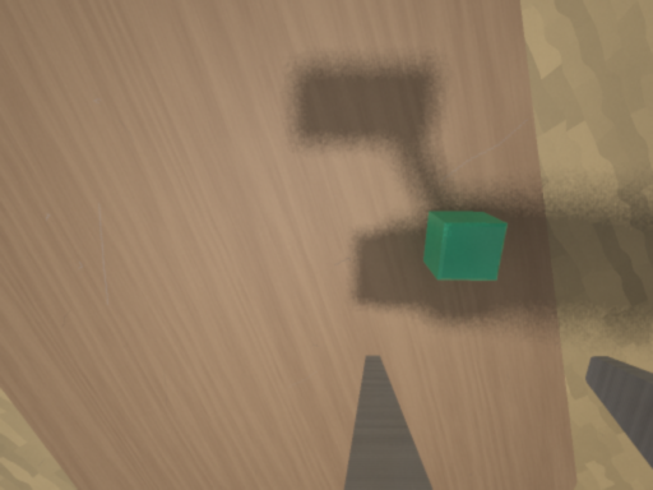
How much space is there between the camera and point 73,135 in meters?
0.165

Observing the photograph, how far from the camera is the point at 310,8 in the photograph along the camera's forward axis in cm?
14.6

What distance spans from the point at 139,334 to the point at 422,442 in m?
0.201

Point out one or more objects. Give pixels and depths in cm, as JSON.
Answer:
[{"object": "cube", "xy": [463, 245], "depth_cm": 14.9}]

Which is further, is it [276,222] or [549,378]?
[549,378]

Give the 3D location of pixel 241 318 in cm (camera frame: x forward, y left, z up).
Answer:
(19.6, 5.2, -4.5)

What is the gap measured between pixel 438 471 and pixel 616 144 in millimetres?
233

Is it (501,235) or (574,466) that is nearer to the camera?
(501,235)

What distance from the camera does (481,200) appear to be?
171 mm

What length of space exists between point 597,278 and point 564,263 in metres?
0.023

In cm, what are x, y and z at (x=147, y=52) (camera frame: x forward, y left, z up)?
(15.3, 8.5, 9.1)

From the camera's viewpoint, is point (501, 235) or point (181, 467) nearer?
point (501, 235)

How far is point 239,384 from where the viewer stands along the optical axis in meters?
0.211

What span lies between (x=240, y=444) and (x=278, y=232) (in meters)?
0.159

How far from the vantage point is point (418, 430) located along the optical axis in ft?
0.721

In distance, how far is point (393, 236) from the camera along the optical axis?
178 millimetres

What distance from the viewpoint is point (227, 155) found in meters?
0.167

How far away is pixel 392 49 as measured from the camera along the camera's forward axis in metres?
0.150
